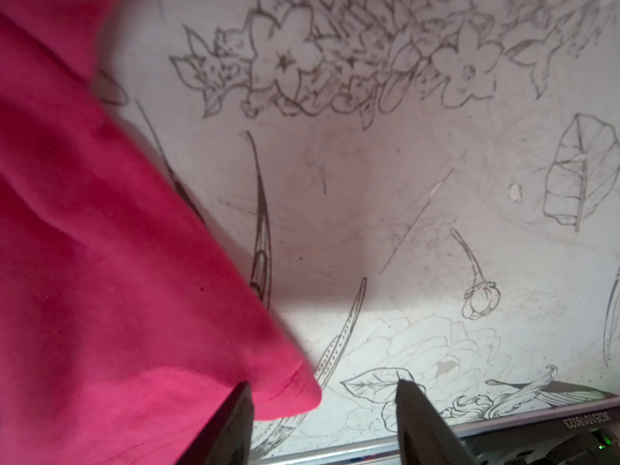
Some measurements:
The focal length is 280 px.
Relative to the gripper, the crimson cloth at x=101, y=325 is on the left.
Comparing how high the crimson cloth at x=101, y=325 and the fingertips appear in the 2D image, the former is higher.
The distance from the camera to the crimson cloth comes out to 0.08 metres.
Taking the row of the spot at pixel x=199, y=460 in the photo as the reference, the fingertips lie above it.
